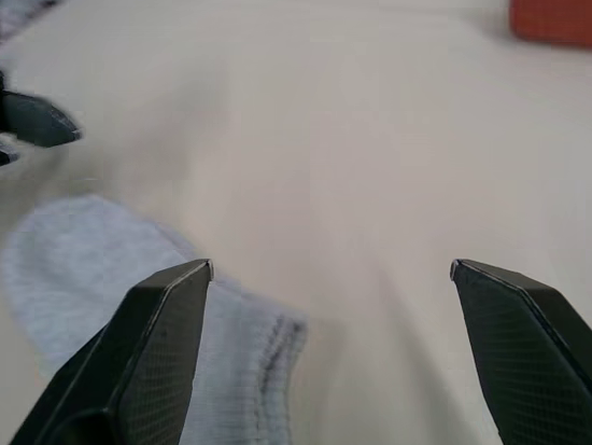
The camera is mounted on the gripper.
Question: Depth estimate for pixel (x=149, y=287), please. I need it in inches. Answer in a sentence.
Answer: The distance between the lens and pixel (x=149, y=287) is 3.1 in.

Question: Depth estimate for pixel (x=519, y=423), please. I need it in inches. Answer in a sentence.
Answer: The distance between the lens and pixel (x=519, y=423) is 2.8 in.

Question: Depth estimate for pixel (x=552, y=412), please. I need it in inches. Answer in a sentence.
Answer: The distance between the lens and pixel (x=552, y=412) is 2.4 in.

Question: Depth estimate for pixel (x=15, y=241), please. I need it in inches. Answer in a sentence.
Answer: The distance between the lens and pixel (x=15, y=241) is 11.7 in.

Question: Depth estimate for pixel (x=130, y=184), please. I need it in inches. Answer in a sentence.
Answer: The distance between the lens and pixel (x=130, y=184) is 11.2 in.

